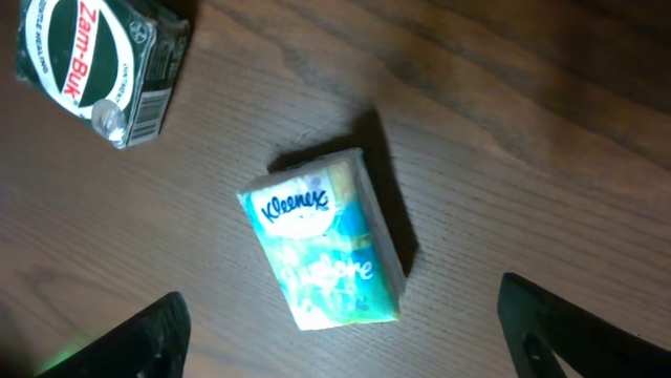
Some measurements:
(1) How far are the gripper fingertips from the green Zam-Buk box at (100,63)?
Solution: About 14 centimetres.
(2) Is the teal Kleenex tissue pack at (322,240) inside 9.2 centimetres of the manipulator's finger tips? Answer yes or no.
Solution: Yes.
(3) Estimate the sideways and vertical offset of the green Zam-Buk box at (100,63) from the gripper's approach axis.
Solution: Left by 10 centimetres; up by 6 centimetres.
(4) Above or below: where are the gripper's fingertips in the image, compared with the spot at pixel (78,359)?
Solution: Above.
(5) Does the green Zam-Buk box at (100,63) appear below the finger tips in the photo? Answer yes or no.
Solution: No.
